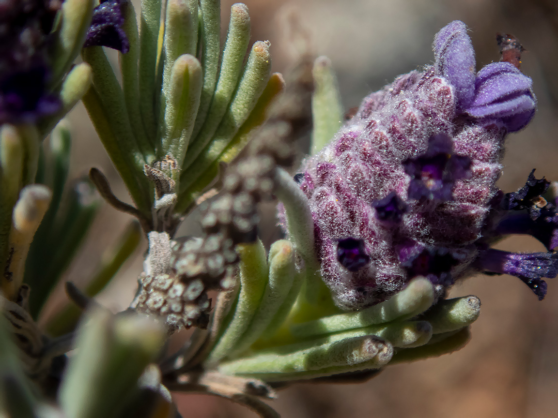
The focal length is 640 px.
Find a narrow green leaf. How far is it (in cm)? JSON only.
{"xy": [314, 359], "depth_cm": 5.0}
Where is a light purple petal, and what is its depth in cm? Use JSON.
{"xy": [456, 60], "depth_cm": 4.7}
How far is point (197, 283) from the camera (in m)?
0.044
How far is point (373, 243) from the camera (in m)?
0.047
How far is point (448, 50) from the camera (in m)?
0.048
